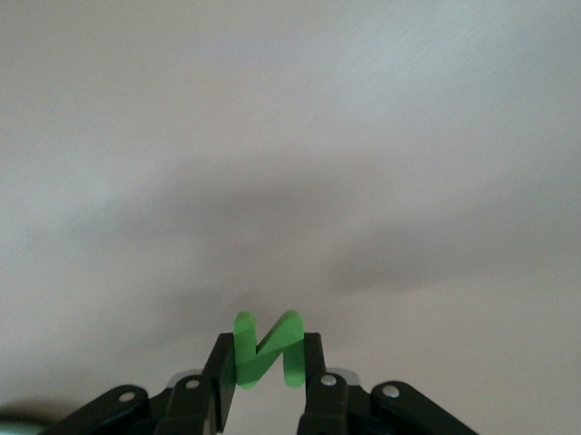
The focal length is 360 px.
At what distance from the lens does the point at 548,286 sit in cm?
21.4

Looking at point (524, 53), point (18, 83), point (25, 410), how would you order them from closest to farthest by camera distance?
point (524, 53) < point (18, 83) < point (25, 410)

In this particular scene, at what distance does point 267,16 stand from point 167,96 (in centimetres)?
7.1

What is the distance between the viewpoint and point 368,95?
0.649 feet

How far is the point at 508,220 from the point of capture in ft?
0.68

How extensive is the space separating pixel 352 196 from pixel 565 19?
0.461 ft

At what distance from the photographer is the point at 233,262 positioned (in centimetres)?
22.5

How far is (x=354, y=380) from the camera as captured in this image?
0.22m

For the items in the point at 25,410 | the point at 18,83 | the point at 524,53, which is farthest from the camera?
the point at 25,410

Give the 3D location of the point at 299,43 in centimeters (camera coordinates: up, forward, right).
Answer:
(9.5, 19.5, 0.5)

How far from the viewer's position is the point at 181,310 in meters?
0.24

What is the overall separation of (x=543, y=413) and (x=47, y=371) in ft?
1.12

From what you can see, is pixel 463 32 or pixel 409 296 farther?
pixel 409 296

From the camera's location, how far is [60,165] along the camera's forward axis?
220mm

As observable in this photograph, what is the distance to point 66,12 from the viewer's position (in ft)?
0.66

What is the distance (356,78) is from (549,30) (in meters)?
0.10

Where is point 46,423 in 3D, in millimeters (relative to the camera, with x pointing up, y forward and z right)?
(-153, 264, -181)

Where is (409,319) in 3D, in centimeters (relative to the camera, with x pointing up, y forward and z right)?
(-6.5, 22.5, 7.5)

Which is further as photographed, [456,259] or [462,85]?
[456,259]

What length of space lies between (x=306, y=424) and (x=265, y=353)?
6.1 cm

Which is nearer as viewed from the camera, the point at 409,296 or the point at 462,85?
the point at 462,85

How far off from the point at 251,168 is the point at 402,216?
0.306ft

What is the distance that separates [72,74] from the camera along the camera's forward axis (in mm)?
207
